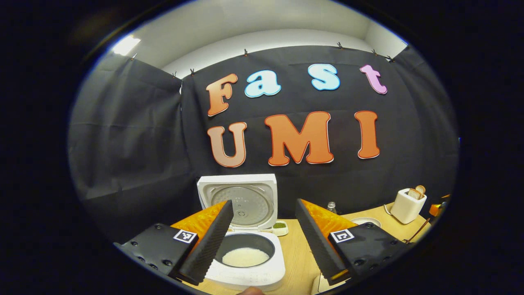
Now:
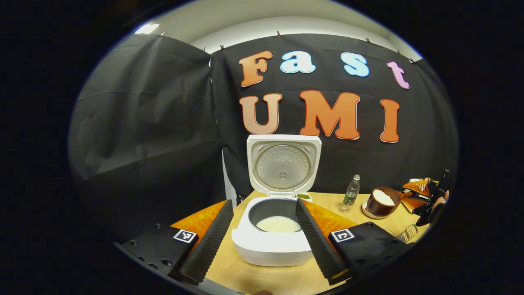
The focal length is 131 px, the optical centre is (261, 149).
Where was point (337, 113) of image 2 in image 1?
[306, 137]
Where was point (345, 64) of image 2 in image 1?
[313, 79]
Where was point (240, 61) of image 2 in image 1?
[207, 87]
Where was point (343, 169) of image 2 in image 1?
[319, 194]
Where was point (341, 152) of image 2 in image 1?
[316, 177]
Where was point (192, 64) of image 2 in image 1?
[161, 93]
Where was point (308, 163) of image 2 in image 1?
[265, 202]
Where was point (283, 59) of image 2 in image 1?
[248, 81]
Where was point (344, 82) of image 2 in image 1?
[312, 99]
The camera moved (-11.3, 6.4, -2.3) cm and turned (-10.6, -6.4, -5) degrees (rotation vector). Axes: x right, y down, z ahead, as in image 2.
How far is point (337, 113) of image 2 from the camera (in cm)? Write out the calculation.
Same point in image 1: (306, 137)
Lens distortion: too large to triangulate
Estimated depth ~ 61.7 cm
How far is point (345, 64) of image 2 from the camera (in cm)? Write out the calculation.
Same point in image 1: (313, 79)
Lens distortion: too large to triangulate
Estimated depth ~ 51.1 cm
